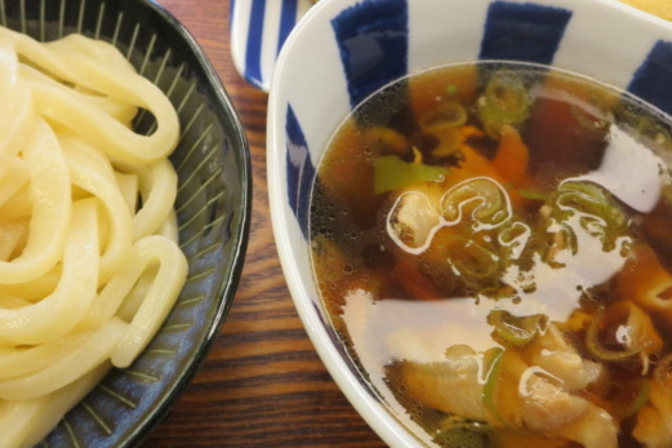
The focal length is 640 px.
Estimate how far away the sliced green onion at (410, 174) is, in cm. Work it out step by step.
Edge pixels: (373, 182), (446, 169)
True size ≈ 2.0 cm
Apparent size = sqrt((446 - 373)^2 + (182 - 169)^2) = 74 px
Distance = focal length * true size / apparent size = 640 * 2.0 / 74 = 17.3 cm
